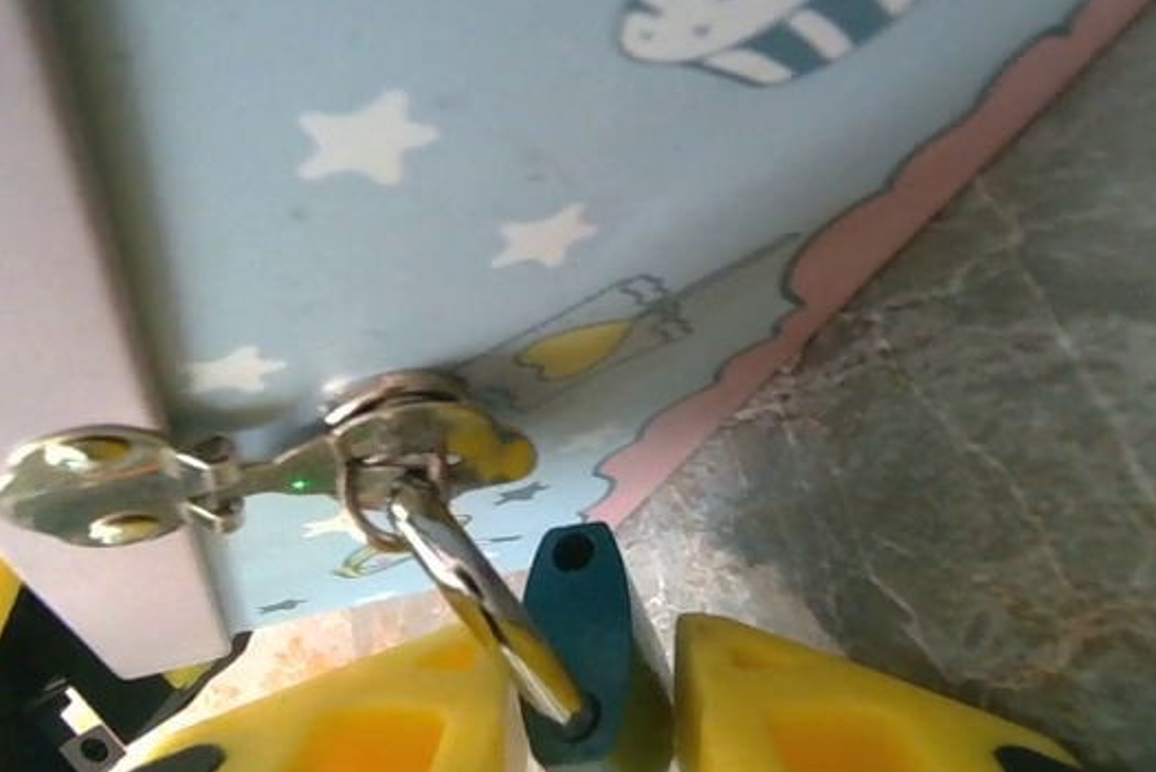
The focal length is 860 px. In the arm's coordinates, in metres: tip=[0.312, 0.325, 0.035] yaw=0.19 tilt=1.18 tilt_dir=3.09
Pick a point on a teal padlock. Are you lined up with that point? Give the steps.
Teal padlock: pixel (605, 735)
Where the gripper would land if lowered straight down: (652, 644)
Error right in the picture ≈ 0.011 m (measured parallel to the ground, though from here the point appears left of the landing spot)
Error up in the picture ≈ 0.001 m
Picture right, in the arm's axes = (cos(yaw), sin(yaw)) = (cos(0.19), sin(0.19)) = (0.982, 0.189)
Picture up, in the arm's axes = (-sin(yaw), cos(yaw)) = (-0.189, 0.982)
Move = error right × picture right + error up × picture up = 0.011 × (0.982, 0.189) + 0.001 × (-0.189, 0.982) = (0.011, 0.003) m
Goal = tip + move = (0.312, 0.325) + (0.011, 0.003) = (0.323, 0.328) m
Distance to move = √(0.011² + 0.003²) = 0.011 m
Lined up (within 0.02 m)? 0.011 < 0.02, so yes
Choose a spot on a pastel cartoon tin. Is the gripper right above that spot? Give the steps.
Pastel cartoon tin: pixel (445, 75)
Where the gripper would land if lowered straight down: (652, 644)
Error right in the picture ≈ 0.029 m (measured parallel to the ground, though from here the point appears left of the landing spot)
Error up in the picture ≈ 0.059 m
Picture right, in the arm's axes = (cos(yaw), sin(yaw)) = (cos(0.19), sin(0.19)) = (0.982, 0.189)
Picture up, in the arm's axes = (-sin(yaw), cos(yaw)) = (-0.189, 0.982)
Move = error right × picture right + error up × picture up = 0.029 × (0.982, 0.189) + 0.059 × (-0.189, 0.982) = (0.017, 0.063) m
Goal = tip + move = (0.312, 0.325) + (0.017, 0.063) = (0.329, 0.388) m
Distance to move = √(0.017² + 0.063²) = 0.065 m
Lined up (within 0.02 m)? 0.065 ≥ 0.02, so no
